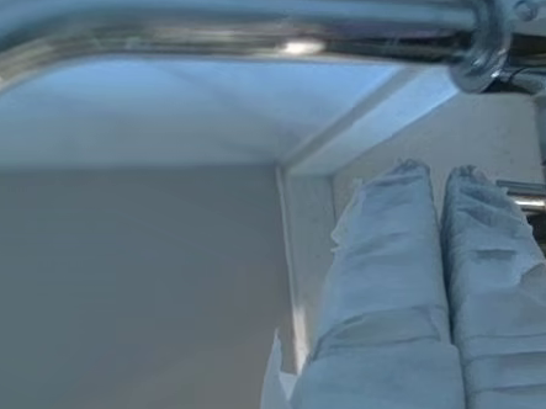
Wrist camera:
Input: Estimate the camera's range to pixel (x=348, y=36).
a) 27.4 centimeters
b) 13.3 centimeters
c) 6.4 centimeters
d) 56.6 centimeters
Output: a
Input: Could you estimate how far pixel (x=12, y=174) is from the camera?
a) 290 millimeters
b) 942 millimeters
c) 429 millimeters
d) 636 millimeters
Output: d
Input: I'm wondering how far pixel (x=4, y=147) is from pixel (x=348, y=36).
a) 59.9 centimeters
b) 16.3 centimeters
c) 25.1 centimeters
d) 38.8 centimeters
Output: d
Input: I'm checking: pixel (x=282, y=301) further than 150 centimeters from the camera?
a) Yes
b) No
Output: b
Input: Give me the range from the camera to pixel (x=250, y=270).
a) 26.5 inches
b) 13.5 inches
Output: a
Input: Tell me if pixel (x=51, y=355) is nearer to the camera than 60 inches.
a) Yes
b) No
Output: a
